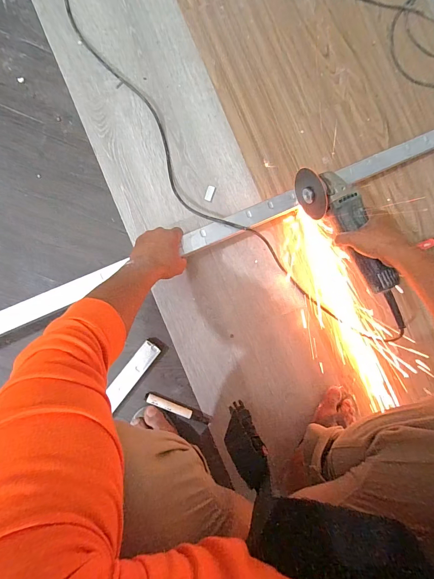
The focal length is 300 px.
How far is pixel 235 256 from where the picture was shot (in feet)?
2.171

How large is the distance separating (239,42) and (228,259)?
1.639 ft

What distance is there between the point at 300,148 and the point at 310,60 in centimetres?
21.3

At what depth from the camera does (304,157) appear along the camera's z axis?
691 millimetres

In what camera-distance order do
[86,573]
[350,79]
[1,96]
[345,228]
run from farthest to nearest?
1. [350,79]
2. [1,96]
3. [345,228]
4. [86,573]

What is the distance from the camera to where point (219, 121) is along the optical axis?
0.672m

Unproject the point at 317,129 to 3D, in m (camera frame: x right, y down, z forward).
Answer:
(0.234, -0.372, 0.698)

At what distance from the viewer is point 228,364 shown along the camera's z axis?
0.647 m

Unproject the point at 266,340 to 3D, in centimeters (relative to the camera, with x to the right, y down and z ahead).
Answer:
(10.9, 11.2, 66.0)

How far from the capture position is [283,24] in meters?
0.696

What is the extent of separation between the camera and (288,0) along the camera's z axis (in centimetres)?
70.0

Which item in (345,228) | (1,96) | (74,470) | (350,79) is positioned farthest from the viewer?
(350,79)

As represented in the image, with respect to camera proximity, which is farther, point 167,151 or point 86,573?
point 167,151

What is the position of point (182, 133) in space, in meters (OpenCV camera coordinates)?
(-0.078, -0.345, 0.665)

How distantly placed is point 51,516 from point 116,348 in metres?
0.200

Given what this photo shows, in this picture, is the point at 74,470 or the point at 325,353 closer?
the point at 74,470

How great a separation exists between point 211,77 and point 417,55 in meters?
0.502

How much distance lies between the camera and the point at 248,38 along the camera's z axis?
687 mm

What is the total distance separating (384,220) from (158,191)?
44.8cm

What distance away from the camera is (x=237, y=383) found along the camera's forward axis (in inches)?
25.40

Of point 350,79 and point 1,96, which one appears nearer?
point 1,96

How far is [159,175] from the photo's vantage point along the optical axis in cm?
65.6

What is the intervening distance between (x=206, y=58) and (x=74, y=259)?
1.756ft
